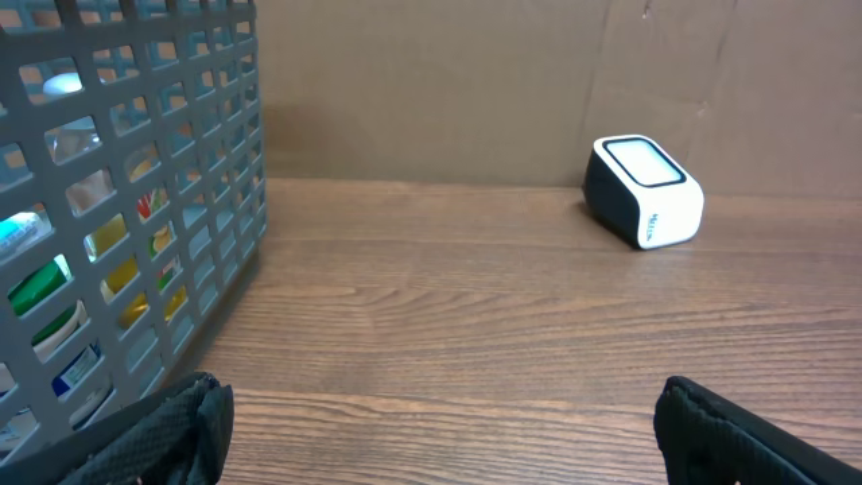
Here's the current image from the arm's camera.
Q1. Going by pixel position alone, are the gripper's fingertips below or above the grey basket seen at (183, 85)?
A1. below

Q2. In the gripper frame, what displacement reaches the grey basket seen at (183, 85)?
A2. 14.0 cm left, 4.4 cm up, 18.9 cm forward

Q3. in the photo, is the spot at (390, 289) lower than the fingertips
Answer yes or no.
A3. no

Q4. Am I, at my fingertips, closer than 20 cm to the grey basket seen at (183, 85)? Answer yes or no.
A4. no

